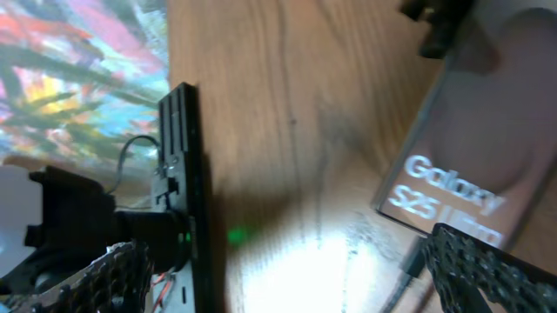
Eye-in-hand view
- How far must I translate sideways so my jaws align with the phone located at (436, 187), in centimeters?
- Right 8.4 cm
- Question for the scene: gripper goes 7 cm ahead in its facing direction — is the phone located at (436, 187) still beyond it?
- No
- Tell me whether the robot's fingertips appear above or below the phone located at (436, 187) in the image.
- Below
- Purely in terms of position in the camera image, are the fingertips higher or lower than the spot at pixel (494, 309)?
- Higher
